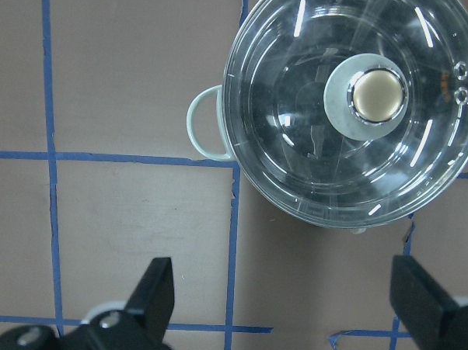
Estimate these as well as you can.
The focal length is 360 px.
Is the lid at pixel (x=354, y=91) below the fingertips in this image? no
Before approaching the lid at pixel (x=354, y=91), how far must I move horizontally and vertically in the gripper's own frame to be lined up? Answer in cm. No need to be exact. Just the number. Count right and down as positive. (6, -8)
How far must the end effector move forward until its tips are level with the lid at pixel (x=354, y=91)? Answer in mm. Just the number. 132
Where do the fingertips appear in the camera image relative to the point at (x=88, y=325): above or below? above
